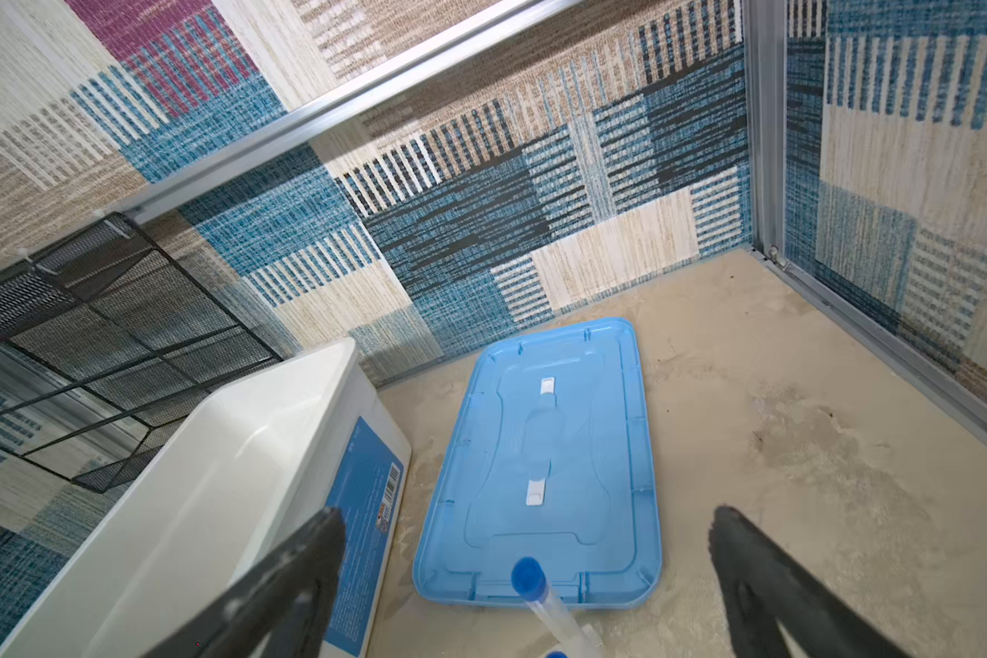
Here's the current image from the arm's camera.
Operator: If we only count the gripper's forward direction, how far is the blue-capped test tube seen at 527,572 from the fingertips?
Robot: 56 millimeters.
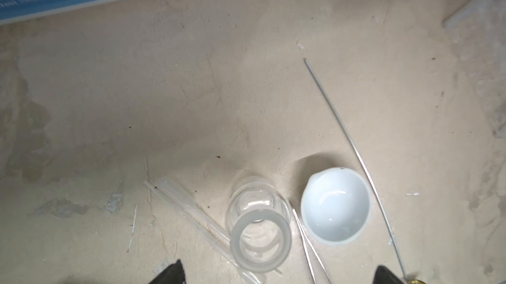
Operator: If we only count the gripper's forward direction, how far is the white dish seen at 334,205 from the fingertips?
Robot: 90 millimeters.
